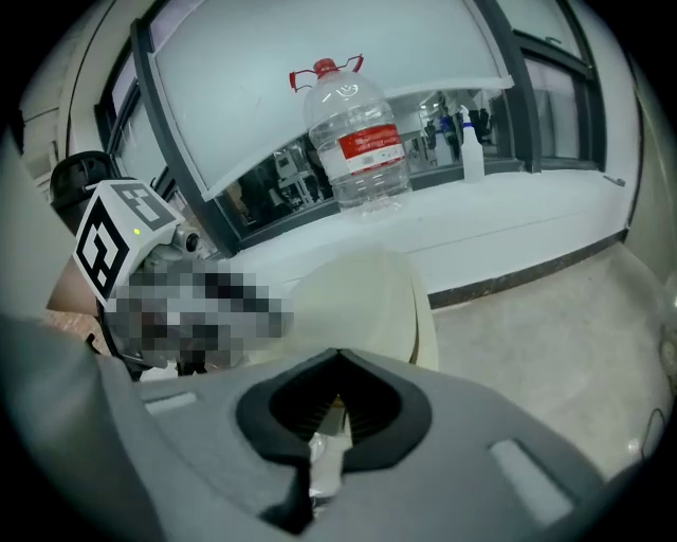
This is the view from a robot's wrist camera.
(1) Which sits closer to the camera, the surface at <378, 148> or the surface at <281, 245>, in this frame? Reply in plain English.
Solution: The surface at <378, 148> is in front.
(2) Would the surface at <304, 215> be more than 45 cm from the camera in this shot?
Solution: Yes
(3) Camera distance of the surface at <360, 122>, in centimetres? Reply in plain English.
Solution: I'd say 29 cm.
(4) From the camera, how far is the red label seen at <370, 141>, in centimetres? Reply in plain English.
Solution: About 32 cm.
